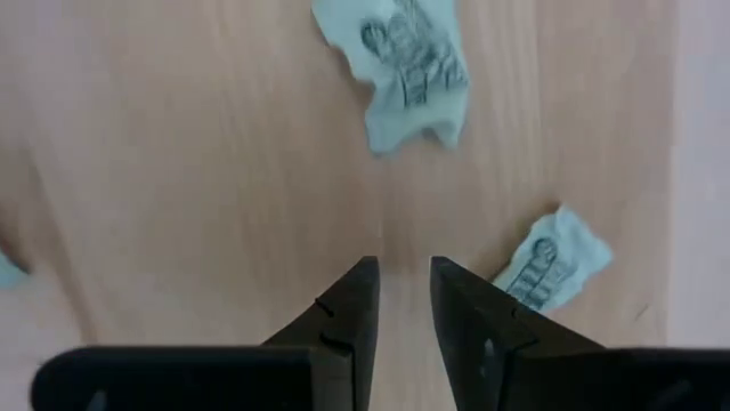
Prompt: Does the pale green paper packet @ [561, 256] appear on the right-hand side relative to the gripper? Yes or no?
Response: yes

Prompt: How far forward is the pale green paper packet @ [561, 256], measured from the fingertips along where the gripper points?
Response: 1.4 cm

